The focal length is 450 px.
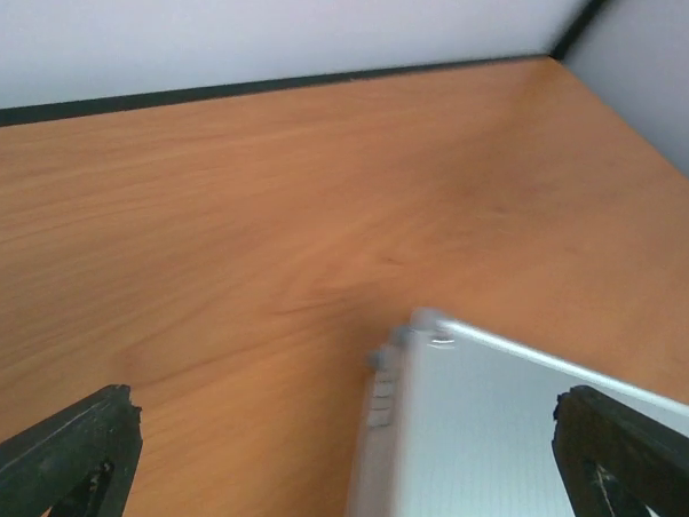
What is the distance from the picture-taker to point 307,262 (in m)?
0.314

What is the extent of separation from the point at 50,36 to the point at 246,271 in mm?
216

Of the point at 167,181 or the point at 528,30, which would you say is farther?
the point at 528,30

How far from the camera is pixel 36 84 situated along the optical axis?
323mm

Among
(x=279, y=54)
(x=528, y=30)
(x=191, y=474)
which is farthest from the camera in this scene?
(x=528, y=30)

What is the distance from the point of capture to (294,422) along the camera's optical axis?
0.822 feet

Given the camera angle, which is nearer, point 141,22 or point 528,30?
point 141,22

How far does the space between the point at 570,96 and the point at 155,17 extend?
529 mm

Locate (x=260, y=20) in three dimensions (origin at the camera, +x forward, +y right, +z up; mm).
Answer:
(386, -74, 209)

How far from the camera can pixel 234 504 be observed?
0.219 metres

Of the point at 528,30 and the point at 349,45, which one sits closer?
the point at 349,45

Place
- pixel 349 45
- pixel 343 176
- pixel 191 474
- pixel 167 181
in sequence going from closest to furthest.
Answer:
pixel 191 474 < pixel 167 181 < pixel 343 176 < pixel 349 45

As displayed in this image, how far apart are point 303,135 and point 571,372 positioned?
0.893 ft

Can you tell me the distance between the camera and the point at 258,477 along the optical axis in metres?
0.229

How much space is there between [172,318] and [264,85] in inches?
10.24

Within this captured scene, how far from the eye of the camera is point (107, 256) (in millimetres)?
269

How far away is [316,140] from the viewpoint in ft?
1.277

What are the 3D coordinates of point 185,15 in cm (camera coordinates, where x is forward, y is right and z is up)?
(34.5, -12.5, 19.1)

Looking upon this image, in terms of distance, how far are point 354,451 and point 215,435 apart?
7.7cm

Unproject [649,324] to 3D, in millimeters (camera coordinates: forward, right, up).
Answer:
(394, 269, -58)

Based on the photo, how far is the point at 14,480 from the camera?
0.061m

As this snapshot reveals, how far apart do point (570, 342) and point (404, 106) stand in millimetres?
274

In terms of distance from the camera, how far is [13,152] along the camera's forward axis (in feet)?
0.947
